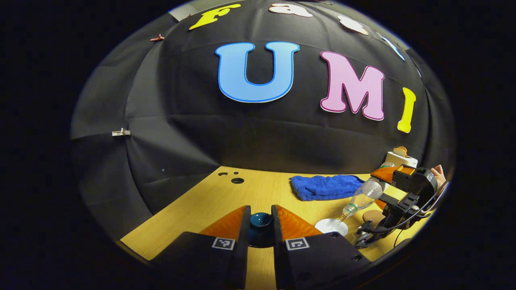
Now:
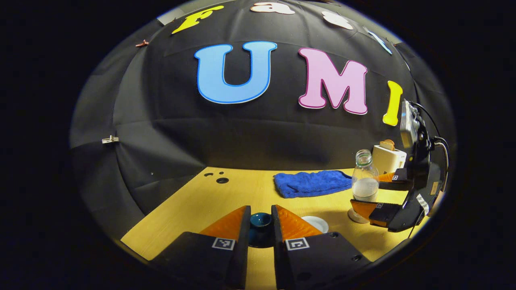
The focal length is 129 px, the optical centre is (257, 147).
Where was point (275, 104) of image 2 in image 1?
[297, 106]
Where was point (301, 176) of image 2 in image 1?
[317, 179]
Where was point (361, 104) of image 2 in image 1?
[378, 110]
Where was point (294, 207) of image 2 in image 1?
[311, 210]
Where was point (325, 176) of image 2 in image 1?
[341, 180]
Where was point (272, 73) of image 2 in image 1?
[295, 74]
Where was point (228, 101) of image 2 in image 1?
[250, 100]
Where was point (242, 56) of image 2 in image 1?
[265, 55]
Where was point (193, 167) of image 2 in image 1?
[206, 166]
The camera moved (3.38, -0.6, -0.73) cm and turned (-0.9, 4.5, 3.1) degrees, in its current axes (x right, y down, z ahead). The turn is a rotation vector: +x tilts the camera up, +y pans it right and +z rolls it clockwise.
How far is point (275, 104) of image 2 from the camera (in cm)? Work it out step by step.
Same point in image 1: (297, 106)
Lens distortion: too large to triangulate
Depth ≈ 43.2 cm
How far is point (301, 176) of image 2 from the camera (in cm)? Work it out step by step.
Same point in image 1: (317, 179)
Lens distortion: too large to triangulate
Depth ≈ 48.7 cm
